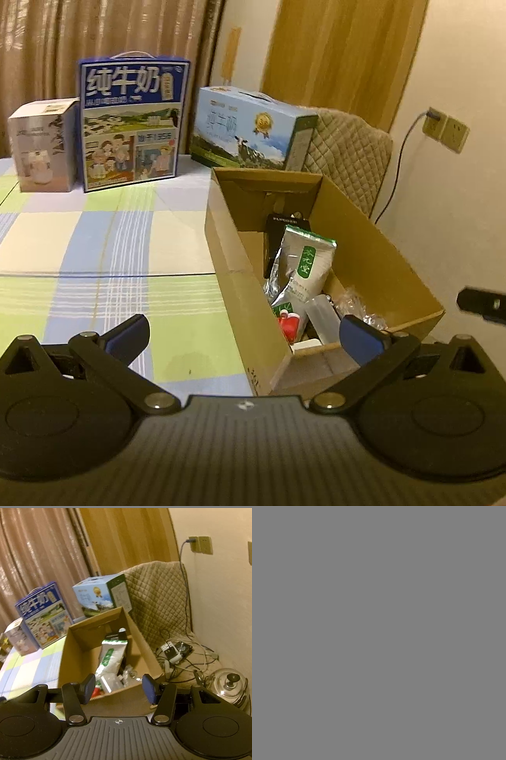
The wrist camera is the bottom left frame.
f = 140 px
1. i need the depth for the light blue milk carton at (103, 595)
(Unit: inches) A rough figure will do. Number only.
25
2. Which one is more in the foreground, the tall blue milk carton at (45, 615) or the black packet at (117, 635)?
black packet
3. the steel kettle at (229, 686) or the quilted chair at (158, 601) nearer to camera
steel kettle
